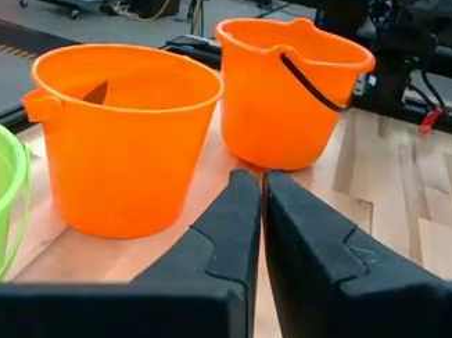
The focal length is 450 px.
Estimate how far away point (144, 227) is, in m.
0.347
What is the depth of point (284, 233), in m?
0.081
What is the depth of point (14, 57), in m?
3.141
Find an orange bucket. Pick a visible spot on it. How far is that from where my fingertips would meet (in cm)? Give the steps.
Where the fingertips would meet: pixel (262, 189), depth ≈ 11.0 cm
Orange bucket: pixel (113, 196), depth ≈ 32.1 cm
Ahead = object depth - fingertip depth = 32.1 - 11.0 = 21.1 cm
Right of the fingertips ≈ -8.7 cm
Down from the fingertips ≈ 4.1 cm
Total distance = √(ahead² + right² + down²) = √(21.1² + (-8.7)² + 4.1²) = 23.2 cm
